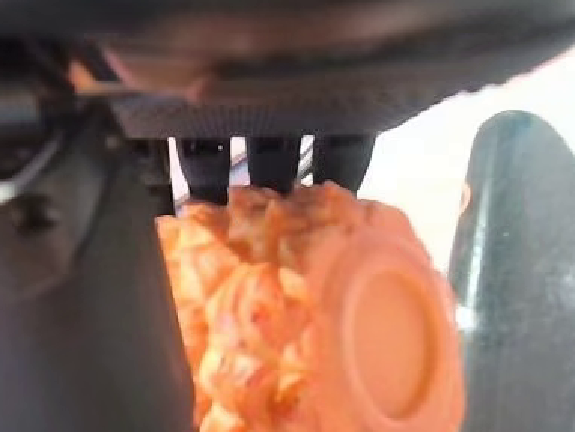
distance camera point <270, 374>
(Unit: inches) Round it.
About 3 inches from the camera.
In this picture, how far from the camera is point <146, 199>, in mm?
62 millimetres from the camera.
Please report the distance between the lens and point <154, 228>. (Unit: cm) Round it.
Maybe 6 centimetres.
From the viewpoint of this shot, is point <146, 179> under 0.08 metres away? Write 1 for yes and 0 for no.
0
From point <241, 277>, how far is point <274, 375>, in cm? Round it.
Around 2 centimetres, point to point.
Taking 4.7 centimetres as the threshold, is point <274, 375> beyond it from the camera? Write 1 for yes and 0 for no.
1
